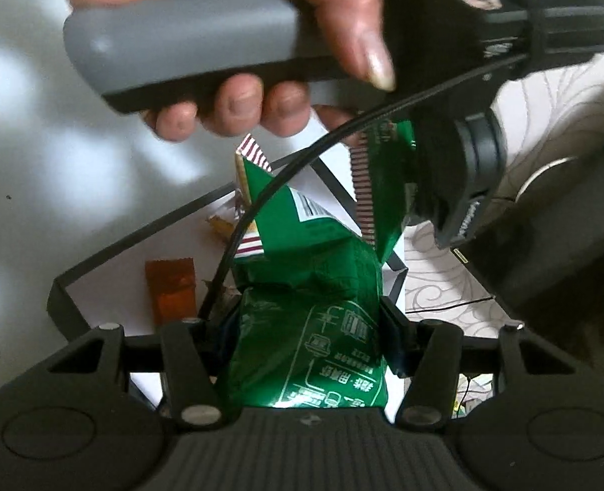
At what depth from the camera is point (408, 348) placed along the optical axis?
98mm

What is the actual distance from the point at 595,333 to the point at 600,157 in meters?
0.547

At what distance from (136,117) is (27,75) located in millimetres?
123

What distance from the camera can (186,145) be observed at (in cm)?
35.2

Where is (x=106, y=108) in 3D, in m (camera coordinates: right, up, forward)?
(-0.187, 0.126, 0.301)

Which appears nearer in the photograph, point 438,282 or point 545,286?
point 545,286

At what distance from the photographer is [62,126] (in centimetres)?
25.8

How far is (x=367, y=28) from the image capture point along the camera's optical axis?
4.10 inches

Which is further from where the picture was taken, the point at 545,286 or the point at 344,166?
the point at 545,286

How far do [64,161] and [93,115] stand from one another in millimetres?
66

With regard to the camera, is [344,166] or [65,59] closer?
[65,59]

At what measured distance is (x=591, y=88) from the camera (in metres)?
0.517

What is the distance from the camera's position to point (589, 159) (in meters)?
0.527

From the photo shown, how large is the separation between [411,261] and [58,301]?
31.61 inches

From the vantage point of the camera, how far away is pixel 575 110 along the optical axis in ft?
1.825

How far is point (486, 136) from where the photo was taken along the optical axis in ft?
0.437

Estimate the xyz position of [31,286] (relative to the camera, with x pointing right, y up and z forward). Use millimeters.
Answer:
(-172, -30, 191)
